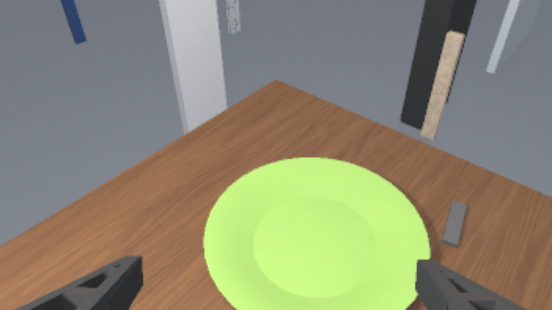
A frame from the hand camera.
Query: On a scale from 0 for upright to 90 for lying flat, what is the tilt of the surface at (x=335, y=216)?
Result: 90 degrees.
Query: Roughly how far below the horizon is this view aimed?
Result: 41 degrees.
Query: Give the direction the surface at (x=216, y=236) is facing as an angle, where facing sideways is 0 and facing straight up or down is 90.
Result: 67 degrees.
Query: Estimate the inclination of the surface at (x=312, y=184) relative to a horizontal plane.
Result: 22 degrees.
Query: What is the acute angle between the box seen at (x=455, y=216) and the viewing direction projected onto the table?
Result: 29 degrees.
